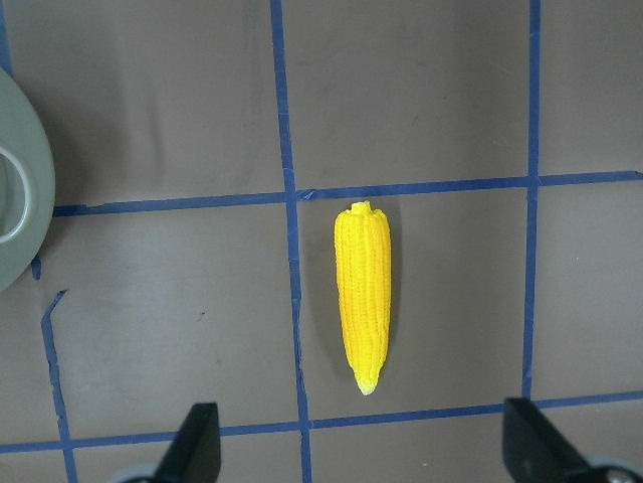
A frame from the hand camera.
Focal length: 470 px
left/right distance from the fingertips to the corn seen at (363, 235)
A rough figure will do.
right 2 cm
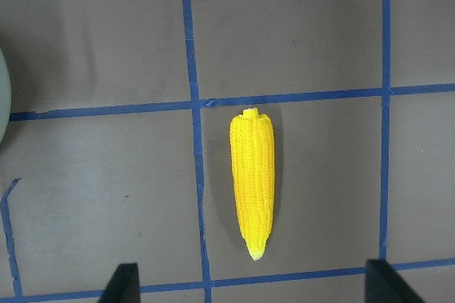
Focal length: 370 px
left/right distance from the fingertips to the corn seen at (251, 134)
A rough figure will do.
right 2 cm
